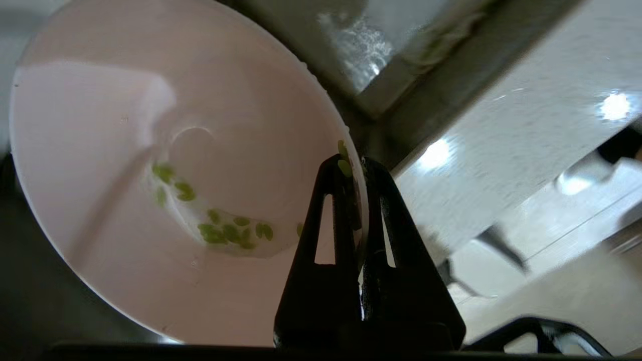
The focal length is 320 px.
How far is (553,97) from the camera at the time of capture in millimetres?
268

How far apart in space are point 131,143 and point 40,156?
1.54 inches

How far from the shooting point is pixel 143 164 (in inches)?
7.26

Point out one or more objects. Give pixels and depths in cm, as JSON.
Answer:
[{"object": "bowl", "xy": [100, 125], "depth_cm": 16.6}]

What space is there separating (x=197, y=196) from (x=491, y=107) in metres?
0.25

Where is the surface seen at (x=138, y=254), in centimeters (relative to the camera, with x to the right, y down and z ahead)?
(-10.2, 4.2, 18.0)

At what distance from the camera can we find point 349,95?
48.4cm

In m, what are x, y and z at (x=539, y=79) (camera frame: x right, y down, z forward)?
(0.180, -0.082, 0.265)

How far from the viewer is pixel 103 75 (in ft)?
0.49

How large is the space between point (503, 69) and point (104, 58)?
27.8 centimetres

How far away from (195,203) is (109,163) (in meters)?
0.05

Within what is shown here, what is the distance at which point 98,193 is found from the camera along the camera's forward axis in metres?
0.17

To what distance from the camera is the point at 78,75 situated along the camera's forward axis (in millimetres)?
145

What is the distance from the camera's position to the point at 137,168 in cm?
18.4

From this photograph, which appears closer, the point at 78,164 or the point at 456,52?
the point at 78,164

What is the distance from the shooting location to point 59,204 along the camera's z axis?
6.39 inches

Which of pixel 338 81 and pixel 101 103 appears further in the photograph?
pixel 338 81

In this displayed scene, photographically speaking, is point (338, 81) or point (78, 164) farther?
point (338, 81)
